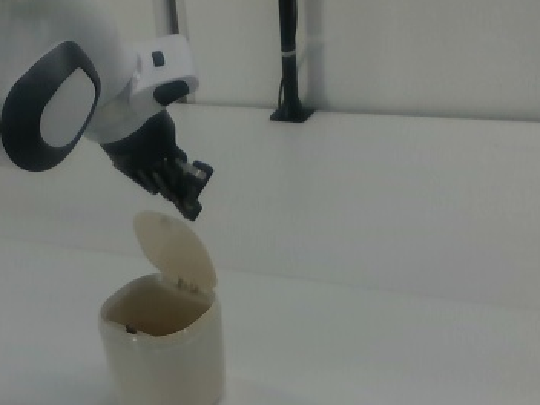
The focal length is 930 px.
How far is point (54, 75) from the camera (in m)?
0.768
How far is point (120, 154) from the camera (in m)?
0.915
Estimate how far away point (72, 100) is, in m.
0.783
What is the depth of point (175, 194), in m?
0.991
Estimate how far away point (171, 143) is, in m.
0.929
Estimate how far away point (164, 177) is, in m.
0.966
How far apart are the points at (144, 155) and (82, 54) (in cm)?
14.8
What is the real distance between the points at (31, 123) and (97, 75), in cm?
9.6
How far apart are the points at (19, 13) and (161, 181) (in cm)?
26.7
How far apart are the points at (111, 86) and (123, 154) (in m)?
0.089
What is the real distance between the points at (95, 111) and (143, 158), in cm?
8.5
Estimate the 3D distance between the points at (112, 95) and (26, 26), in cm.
11.4
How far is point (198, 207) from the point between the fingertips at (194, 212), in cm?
1.7
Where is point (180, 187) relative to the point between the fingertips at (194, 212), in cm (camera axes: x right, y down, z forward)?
-1.7, -2.2, -4.0
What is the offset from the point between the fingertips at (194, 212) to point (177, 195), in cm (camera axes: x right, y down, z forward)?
-2.0, -1.3, -5.2
